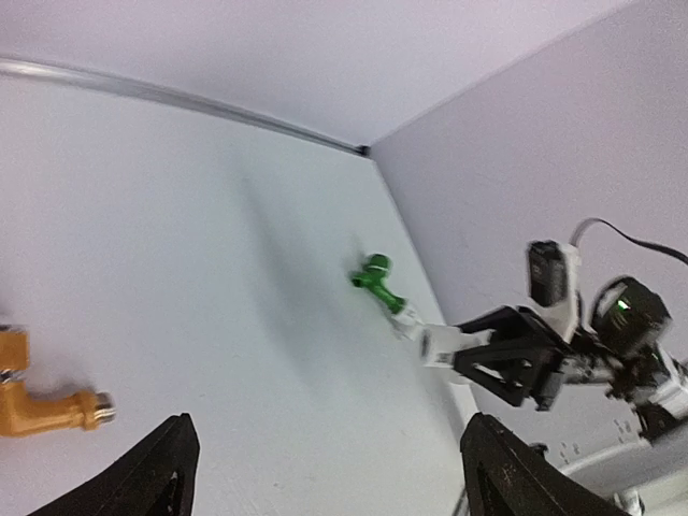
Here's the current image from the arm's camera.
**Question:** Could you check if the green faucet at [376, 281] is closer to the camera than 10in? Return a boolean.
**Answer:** False

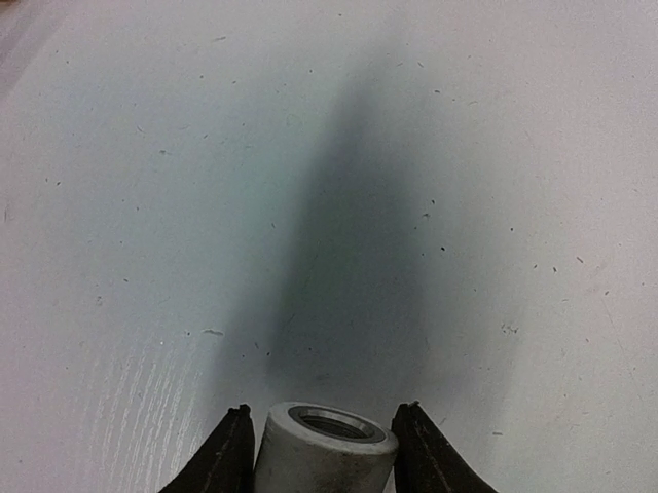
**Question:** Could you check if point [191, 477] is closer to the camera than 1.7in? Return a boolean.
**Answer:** False

